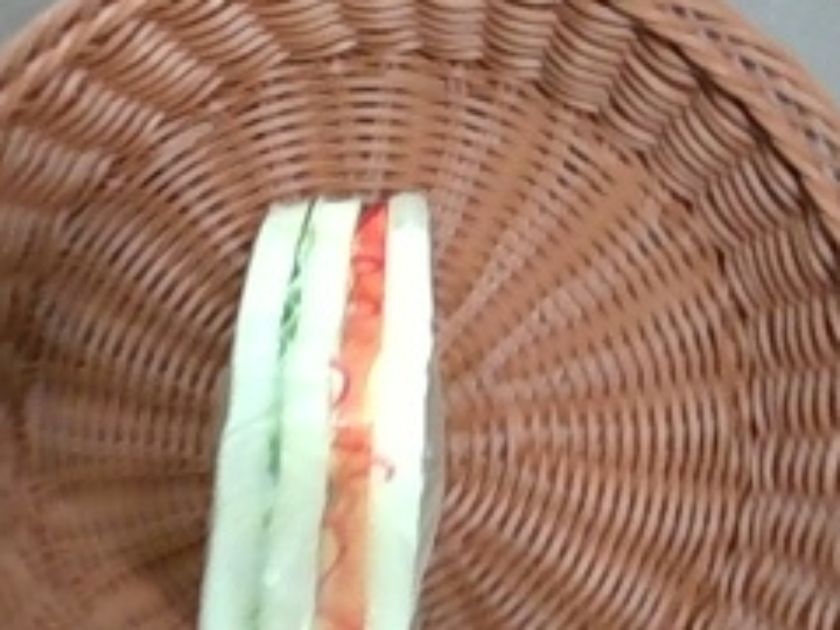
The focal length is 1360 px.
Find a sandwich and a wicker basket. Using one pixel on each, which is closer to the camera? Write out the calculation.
Sandwich: at (320, 484), depth ≈ 32.0 cm
Wicker basket: at (712, 442), depth ≈ 39.2 cm
Depths: 32.0 < 39.2
Closer: sandwich
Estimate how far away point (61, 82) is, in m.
0.36
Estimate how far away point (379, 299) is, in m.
0.35
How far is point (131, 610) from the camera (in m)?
0.42
